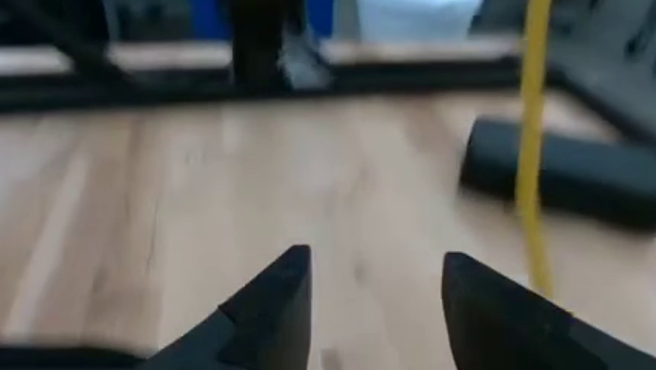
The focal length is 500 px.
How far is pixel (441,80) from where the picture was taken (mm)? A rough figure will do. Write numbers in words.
five hundred seventy-two millimetres
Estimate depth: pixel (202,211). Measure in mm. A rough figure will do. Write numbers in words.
three hundred eighty-one millimetres
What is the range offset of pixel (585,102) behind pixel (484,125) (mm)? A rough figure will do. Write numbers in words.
one hundred nineteen millimetres
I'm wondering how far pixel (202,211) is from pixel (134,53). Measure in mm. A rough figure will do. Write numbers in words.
three hundred forty-nine millimetres
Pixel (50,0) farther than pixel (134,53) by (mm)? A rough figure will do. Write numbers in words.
one thousand four hundred thirty-three millimetres
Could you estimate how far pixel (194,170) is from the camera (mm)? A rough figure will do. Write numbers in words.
four hundred twenty-six millimetres
